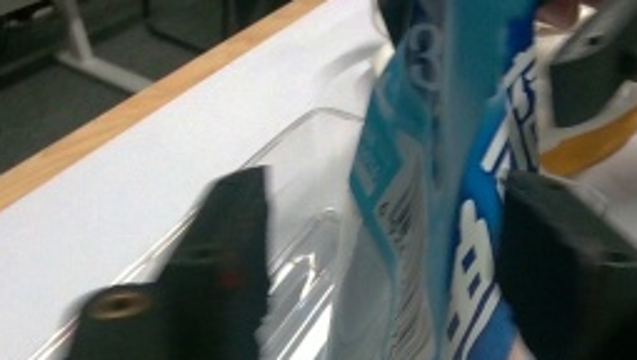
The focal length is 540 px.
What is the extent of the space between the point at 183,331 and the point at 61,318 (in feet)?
0.85

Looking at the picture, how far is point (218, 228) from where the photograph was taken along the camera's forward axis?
0.08 meters

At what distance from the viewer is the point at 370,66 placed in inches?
20.06

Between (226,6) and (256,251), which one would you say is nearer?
(256,251)

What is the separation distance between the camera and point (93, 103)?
65.89 inches

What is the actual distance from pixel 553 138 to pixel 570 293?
11.33 inches

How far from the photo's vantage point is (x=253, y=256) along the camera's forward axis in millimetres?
84

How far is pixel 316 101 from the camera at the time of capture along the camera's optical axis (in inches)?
18.24

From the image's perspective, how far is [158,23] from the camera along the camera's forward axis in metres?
2.10

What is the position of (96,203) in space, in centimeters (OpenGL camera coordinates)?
(-15.0, -1.6, -37.0)

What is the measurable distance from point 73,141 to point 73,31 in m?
1.48

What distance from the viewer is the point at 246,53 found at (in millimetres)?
533

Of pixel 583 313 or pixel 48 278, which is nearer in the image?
pixel 583 313

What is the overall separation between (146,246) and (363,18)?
0.37 meters

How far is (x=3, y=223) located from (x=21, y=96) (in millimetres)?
1562

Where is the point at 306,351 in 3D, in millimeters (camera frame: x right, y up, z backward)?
(-6, -88, -275)

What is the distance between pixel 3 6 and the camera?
62.52 inches

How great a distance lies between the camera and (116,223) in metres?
0.35

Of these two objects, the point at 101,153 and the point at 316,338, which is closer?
the point at 316,338

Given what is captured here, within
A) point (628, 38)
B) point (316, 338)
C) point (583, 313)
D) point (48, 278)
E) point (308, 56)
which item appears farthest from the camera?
point (308, 56)

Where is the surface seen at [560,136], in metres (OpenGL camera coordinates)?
(0.152, 0.027, -0.336)

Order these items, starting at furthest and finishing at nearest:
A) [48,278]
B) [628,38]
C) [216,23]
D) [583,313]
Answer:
1. [216,23]
2. [48,278]
3. [628,38]
4. [583,313]

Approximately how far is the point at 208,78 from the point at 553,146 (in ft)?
0.99
